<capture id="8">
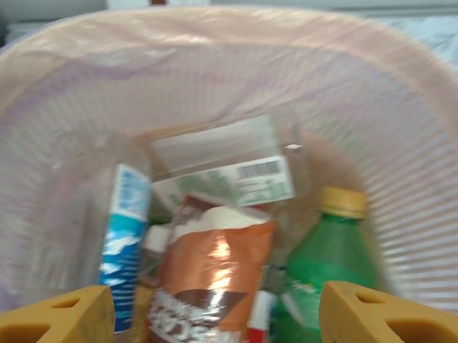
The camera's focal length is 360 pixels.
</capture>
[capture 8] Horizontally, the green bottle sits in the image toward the right.
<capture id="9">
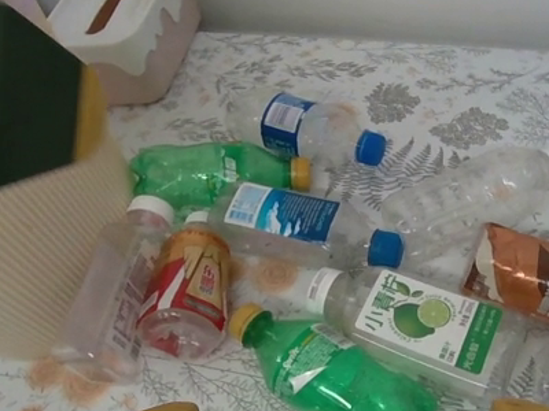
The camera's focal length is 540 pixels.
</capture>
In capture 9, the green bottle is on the right.
